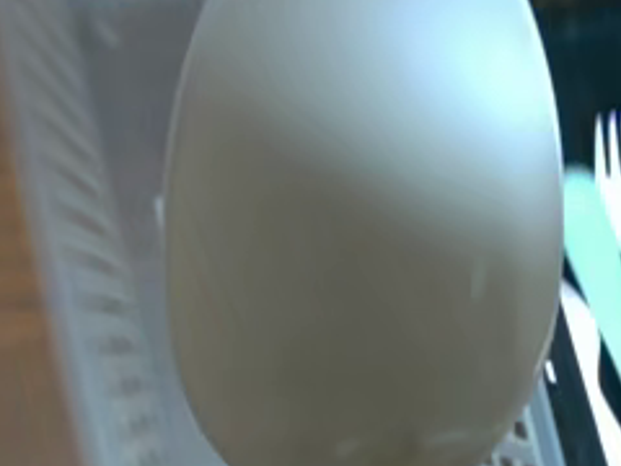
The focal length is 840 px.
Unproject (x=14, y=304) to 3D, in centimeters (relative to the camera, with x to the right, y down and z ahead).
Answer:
(-10.7, 2.6, 31.1)

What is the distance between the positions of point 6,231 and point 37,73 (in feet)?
0.261

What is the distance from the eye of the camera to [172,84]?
325 mm

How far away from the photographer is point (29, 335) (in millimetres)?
310

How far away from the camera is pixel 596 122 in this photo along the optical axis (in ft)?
1.084

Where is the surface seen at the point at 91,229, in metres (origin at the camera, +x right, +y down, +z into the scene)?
(-0.073, -0.001, 0.286)

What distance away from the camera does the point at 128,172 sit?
12.60 inches

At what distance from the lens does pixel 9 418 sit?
0.305 meters

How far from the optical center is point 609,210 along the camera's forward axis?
1.065 ft

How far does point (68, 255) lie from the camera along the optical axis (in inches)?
9.61

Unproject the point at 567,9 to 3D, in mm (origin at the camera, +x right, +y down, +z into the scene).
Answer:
(100, -86, 329)

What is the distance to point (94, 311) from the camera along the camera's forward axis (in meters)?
0.252

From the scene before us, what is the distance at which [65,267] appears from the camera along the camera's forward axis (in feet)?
0.775
